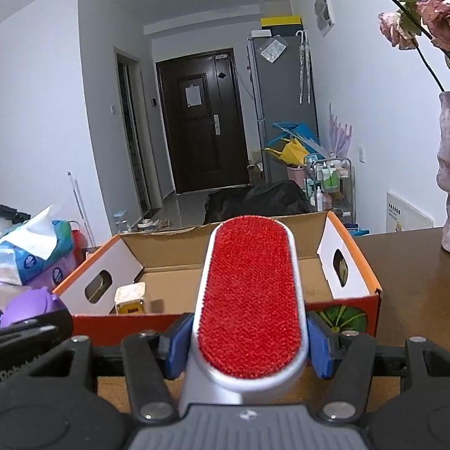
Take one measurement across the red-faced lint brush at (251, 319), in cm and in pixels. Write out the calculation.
Actual size ≈ 4.8 cm
Opposite edges: (195, 310), (305, 328)
Size in pixels = sqrt((305 - 195)^2 + (328 - 310)^2) = 111 px
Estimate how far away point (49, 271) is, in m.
0.40
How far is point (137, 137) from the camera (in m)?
3.58
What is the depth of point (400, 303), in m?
0.32
